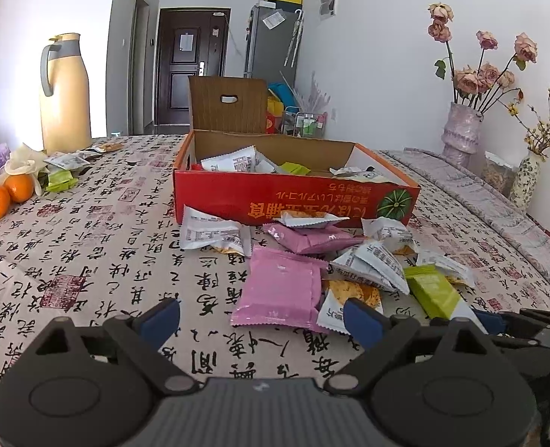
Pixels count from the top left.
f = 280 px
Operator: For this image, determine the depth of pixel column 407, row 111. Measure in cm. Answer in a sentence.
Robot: Pixel column 407, row 111 lies at roughly 117.9 cm from the camera.
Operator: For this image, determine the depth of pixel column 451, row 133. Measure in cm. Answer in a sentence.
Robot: Pixel column 451, row 133 lies at roughly 75.3 cm from the camera.
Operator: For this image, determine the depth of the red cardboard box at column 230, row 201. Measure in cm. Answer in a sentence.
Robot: The red cardboard box at column 230, row 201 lies at roughly 31.6 cm from the camera.
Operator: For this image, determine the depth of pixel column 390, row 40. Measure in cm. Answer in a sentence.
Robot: Pixel column 390, row 40 lies at roughly 121.2 cm from the camera.
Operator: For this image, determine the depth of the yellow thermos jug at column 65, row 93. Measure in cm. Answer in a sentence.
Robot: The yellow thermos jug at column 65, row 93 lies at roughly 46.6 cm from the camera.
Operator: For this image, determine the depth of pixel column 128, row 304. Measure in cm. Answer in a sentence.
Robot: Pixel column 128, row 304 lies at roughly 20.5 cm from the camera.
